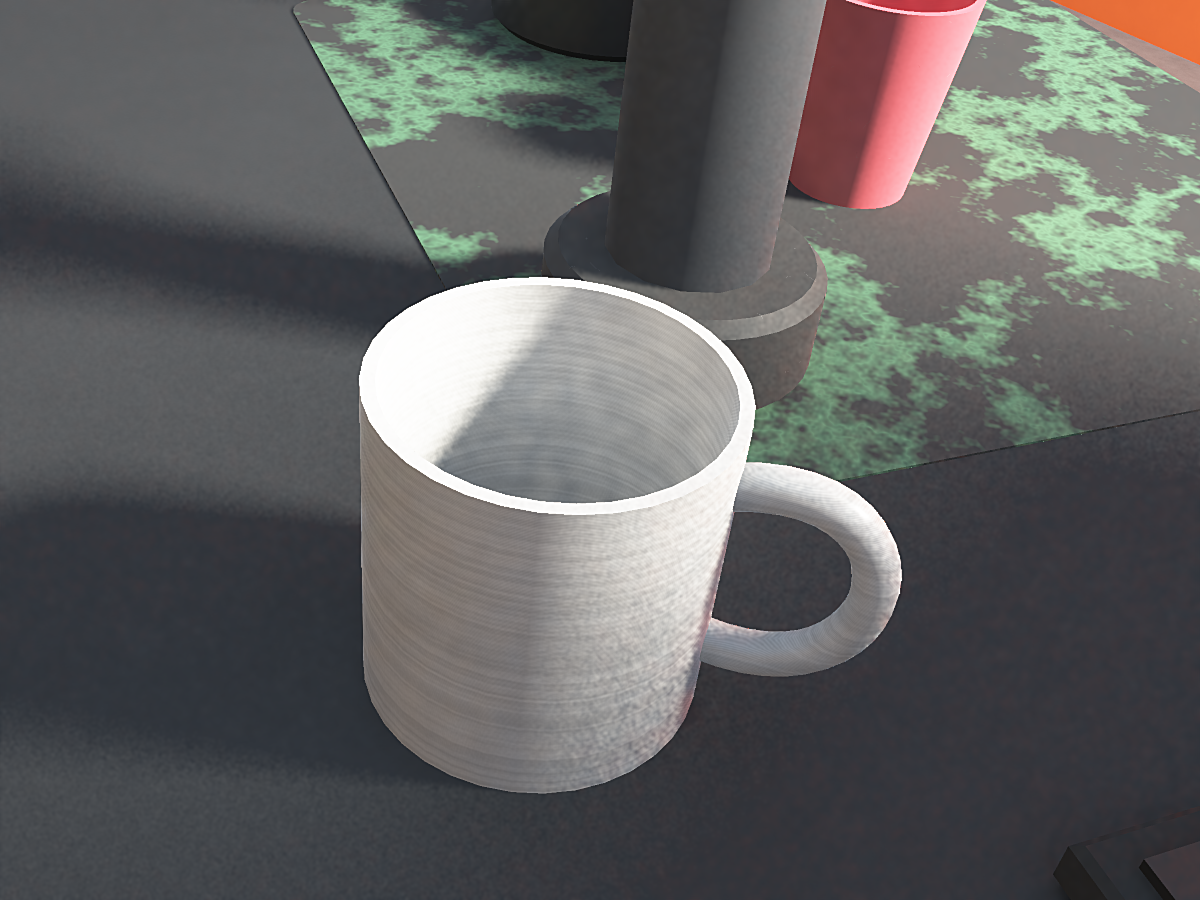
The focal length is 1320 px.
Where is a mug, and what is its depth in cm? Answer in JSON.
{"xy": [570, 592], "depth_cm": 24.3}
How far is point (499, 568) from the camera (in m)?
0.240
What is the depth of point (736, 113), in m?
0.342
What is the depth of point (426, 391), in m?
0.290
